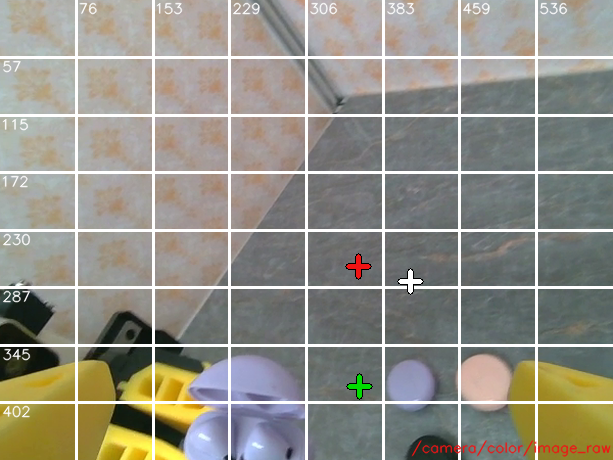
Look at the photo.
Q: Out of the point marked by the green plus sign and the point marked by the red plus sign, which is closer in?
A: point marked by the green plus sign
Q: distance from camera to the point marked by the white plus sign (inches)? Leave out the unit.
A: 19.2
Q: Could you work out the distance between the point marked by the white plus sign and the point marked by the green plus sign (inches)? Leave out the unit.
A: 5.4
